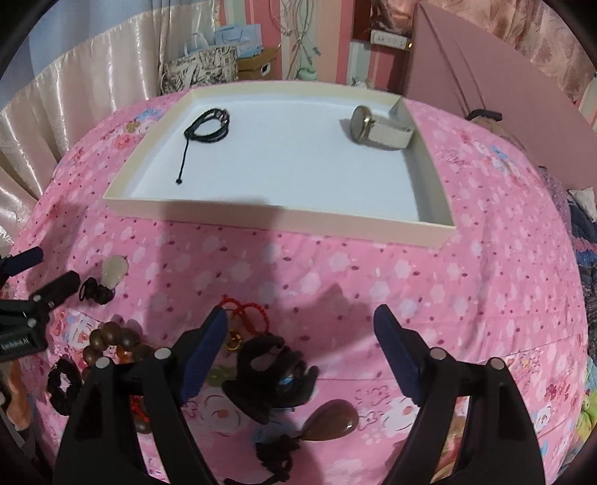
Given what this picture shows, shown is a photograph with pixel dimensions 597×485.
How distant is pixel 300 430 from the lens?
11.3cm

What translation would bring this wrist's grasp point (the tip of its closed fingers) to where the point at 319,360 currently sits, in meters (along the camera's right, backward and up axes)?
(0.012, -0.009, -0.040)

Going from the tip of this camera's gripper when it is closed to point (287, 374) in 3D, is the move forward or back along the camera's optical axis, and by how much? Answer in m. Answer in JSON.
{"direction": "back", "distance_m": 0.022}

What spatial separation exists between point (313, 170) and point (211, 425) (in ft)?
0.784

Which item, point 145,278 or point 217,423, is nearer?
point 217,423

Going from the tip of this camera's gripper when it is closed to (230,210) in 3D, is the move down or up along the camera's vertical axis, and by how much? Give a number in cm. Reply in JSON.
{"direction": "up", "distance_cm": 6.3}

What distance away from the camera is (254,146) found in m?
0.244

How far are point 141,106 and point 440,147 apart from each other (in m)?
0.568

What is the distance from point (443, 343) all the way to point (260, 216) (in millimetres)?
174

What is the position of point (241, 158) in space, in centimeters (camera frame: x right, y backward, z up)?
(-6.3, -23.4, 9.5)

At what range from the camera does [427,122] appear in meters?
0.280

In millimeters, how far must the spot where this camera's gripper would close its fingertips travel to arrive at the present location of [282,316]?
31

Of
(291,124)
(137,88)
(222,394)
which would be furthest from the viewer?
(137,88)

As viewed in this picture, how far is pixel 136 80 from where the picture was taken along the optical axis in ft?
1.200

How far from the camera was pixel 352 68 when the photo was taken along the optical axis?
0.767m

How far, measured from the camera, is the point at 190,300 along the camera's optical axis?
15.9cm

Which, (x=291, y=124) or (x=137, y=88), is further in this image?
(x=137, y=88)

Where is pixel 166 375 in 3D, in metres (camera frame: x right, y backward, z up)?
(-0.046, -0.060, -0.045)

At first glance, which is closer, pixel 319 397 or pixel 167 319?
pixel 319 397

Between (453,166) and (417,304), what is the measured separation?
19.3 cm

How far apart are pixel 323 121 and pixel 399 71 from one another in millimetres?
844

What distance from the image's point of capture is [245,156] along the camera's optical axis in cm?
23.5

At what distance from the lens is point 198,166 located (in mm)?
230

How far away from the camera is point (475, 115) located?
0.630m

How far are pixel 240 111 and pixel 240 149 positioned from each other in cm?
9.8

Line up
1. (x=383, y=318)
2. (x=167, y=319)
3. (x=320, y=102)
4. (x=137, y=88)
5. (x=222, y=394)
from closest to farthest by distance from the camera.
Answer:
(x=383, y=318) → (x=222, y=394) → (x=167, y=319) → (x=320, y=102) → (x=137, y=88)

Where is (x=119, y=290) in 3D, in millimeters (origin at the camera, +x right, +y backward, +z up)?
(-163, -159, -41)
